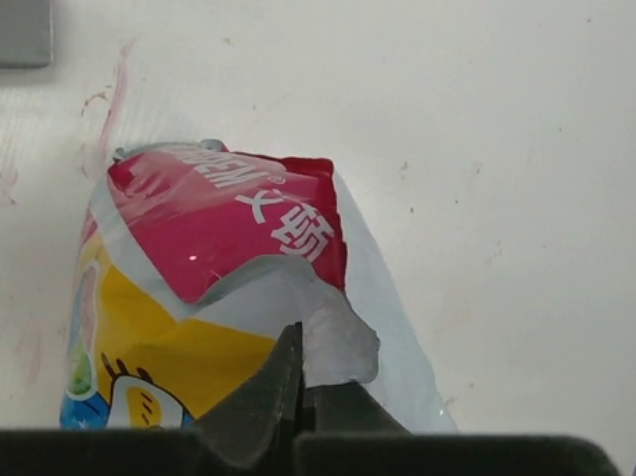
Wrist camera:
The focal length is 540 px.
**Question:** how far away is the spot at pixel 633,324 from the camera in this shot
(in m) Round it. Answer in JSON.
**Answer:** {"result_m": 0.64}

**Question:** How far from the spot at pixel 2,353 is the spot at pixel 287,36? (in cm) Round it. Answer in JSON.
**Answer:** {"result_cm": 30}

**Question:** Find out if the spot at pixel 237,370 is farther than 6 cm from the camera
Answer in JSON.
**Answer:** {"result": true}

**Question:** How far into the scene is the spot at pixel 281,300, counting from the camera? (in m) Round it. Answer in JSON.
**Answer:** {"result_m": 0.15}

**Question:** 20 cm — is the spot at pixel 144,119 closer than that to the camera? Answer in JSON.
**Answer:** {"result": false}

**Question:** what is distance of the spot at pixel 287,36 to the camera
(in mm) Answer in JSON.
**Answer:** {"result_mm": 425}

